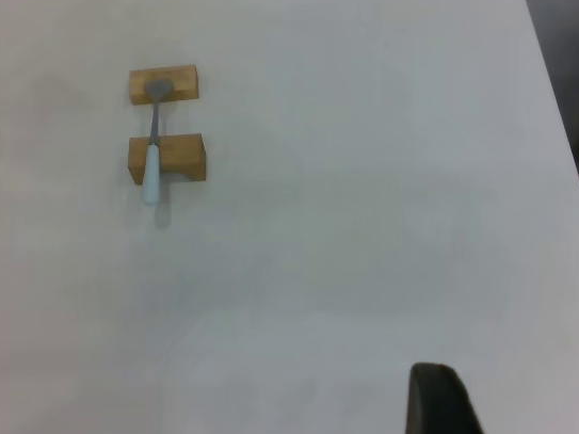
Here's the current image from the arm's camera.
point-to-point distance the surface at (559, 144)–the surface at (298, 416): 32.9 cm
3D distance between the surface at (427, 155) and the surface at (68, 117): 32.5 cm
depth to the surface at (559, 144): 57.7 cm
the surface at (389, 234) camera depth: 53.5 cm
